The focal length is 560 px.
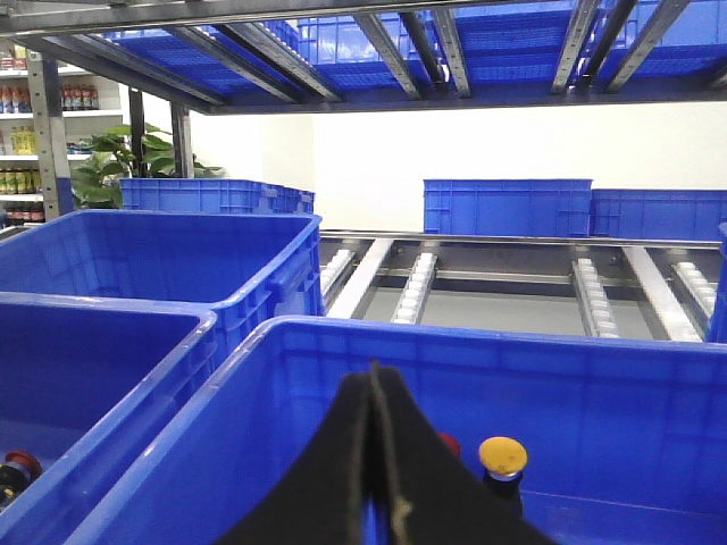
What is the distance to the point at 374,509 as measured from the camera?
10.1 cm

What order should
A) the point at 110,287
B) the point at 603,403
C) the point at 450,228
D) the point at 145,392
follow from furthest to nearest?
the point at 450,228
the point at 110,287
the point at 603,403
the point at 145,392

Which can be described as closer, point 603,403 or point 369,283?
point 603,403

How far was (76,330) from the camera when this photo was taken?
579 millimetres

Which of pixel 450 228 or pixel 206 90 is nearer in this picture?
pixel 450 228

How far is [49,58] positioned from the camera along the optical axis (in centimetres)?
146.6

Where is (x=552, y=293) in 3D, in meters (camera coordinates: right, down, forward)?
(0.383, 0.067, 1.114)

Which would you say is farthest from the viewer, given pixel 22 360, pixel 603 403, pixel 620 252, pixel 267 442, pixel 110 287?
pixel 620 252

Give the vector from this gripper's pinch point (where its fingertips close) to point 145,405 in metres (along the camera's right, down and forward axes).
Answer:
(-0.165, 0.079, 0.311)

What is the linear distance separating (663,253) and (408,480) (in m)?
1.154

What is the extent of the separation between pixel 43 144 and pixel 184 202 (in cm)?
38.3

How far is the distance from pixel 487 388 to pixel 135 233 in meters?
0.648

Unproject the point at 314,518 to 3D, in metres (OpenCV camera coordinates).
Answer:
(-0.005, 0.030, 0.066)

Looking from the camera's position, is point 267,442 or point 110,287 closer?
point 267,442

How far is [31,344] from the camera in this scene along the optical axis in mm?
601

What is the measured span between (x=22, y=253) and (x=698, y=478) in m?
0.853

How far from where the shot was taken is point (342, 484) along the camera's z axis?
0.242ft

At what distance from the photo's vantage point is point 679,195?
5.572ft

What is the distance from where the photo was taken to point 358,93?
2.079 metres

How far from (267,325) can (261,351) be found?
0.096ft

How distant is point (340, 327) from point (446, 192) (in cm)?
105.6

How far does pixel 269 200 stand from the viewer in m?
1.759

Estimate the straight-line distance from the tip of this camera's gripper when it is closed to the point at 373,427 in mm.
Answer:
26

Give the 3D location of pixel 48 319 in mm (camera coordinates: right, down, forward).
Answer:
(-322, 62, 583)

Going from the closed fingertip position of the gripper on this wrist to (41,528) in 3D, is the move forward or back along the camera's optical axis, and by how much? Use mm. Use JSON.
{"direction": "forward", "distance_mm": 215}

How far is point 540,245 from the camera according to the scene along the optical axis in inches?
44.32

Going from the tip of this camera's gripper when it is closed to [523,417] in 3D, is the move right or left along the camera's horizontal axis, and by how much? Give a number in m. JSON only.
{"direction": "right", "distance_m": 0.140}
